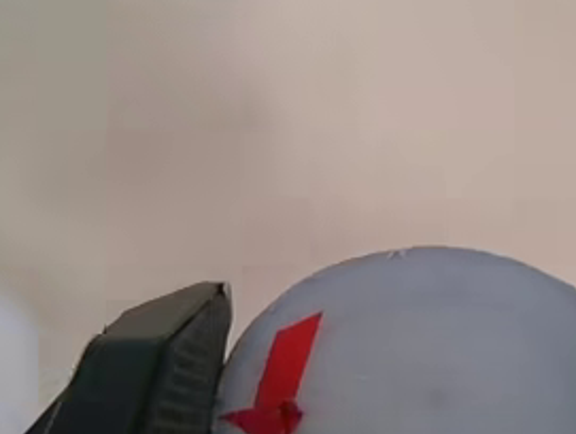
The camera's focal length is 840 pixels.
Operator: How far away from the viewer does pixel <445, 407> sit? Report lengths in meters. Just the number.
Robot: 0.081
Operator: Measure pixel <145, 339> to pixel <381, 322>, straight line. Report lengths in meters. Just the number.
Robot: 0.026
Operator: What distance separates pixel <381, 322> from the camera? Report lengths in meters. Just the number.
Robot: 0.090
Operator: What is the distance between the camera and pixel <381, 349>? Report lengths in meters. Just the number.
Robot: 0.087
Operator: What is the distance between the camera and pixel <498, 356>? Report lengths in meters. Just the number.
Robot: 0.084
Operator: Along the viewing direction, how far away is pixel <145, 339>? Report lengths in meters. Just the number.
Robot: 0.079
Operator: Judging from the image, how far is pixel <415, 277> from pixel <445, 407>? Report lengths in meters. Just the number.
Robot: 0.018
